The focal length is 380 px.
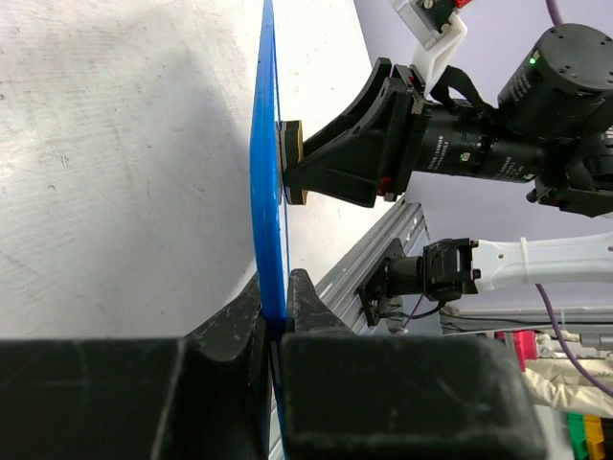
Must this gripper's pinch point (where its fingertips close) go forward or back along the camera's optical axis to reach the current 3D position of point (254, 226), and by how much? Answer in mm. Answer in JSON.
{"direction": "back", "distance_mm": 67}

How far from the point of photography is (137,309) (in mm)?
263

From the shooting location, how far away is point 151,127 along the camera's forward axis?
0.964 feet

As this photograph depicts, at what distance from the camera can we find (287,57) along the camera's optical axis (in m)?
0.48

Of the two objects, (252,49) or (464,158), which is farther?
(252,49)

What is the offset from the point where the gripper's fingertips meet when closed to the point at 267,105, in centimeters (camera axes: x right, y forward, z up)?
(-0.4, -4.4, 5.3)

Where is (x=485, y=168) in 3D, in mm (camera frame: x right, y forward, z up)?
(148, 297, 52)

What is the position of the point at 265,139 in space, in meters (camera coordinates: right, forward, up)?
(-0.008, 0.090, 0.023)

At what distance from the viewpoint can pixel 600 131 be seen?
27.0cm

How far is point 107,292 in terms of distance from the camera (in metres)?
0.25

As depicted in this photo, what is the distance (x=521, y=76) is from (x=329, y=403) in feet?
0.94

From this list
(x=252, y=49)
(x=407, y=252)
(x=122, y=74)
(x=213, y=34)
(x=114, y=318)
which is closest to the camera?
(x=114, y=318)

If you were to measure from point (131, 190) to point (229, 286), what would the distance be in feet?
0.39

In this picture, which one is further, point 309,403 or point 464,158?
point 464,158

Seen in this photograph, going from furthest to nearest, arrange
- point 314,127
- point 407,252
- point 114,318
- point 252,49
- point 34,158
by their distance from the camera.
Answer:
point 407,252, point 314,127, point 252,49, point 114,318, point 34,158

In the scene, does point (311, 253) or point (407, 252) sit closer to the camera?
point (311, 253)

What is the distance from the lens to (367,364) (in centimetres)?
3.3

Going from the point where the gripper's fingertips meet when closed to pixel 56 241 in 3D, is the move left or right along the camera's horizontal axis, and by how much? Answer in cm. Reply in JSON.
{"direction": "left", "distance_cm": 14.1}

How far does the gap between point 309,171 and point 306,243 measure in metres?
0.15

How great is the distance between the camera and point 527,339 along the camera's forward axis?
4.831 feet

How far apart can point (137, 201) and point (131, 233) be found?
0.96 inches

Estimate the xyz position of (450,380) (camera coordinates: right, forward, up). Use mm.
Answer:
(13, 32, -13)

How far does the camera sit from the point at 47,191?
0.23m

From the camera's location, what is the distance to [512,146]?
11.28 inches

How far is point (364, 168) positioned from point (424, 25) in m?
0.11

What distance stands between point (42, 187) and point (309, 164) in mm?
186

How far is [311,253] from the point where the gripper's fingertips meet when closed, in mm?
312
